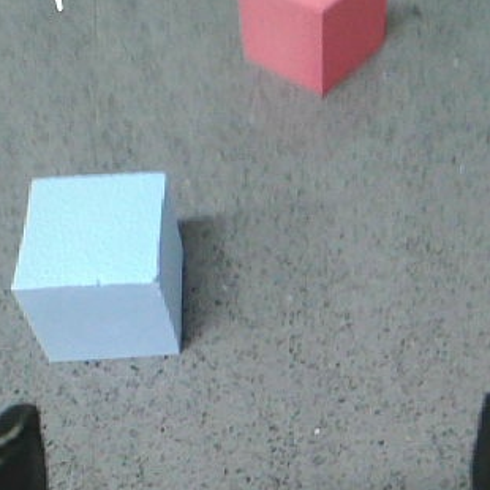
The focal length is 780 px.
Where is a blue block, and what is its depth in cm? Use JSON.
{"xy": [97, 286], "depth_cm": 30.8}
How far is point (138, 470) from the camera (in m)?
0.322
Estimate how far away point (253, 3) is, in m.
0.436
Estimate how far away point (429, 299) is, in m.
0.362
